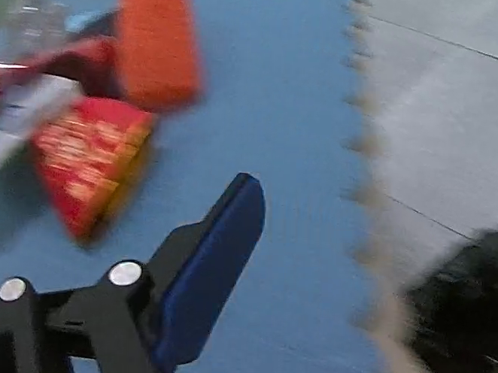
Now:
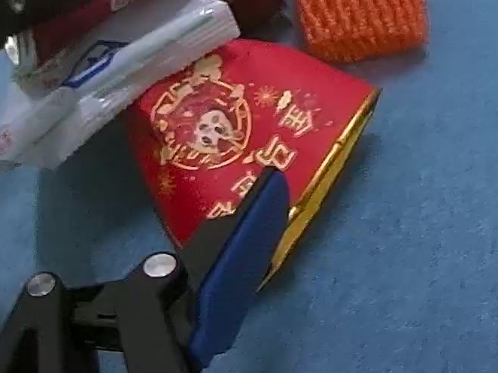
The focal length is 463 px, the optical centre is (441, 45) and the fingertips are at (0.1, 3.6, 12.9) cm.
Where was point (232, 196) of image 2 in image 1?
[80, 180]
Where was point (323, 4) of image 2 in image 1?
[135, 72]
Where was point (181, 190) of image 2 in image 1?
[56, 179]
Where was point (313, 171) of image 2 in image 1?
[119, 162]
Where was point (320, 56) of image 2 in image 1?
[134, 102]
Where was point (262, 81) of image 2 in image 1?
[96, 119]
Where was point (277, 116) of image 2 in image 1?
[104, 137]
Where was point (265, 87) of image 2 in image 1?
[98, 122]
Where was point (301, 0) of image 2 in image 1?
[124, 70]
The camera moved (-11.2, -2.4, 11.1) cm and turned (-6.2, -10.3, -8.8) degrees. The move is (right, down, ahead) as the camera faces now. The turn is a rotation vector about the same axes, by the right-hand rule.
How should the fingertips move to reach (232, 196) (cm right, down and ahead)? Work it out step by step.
Same point in image 1: (80, 180)
Lens distortion: too large to triangulate
Depth ≈ 13.0 cm
Right of the camera ≈ -6.6 cm
Down from the camera ≈ 4.8 cm
From the fingertips = (right, down, depth) - fingertips = (-6.6, 4.8, 13.0) - (0.1, 3.6, 12.9) = (-6.7, 1.2, 0.1) cm
Between the fingers? no
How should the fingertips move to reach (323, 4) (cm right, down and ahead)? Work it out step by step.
Same point in image 1: (135, 72)
Lens distortion: too large to triangulate
Depth ≈ 19.6 cm
Right of the camera = (x - centre x) · depth / focal length = (323 - 441) · 19.6 / 463 = -5.0 cm
Down from the camera = (y - centre y) · depth / focal length = (4 - 45) · 19.6 / 463 = -1.7 cm
From the fingertips = (right, down, depth) - fingertips = (-5.0, -1.7, 19.6) - (0.1, 3.6, 12.9) = (-5.1, -5.3, 6.7) cm
Between the fingers? no
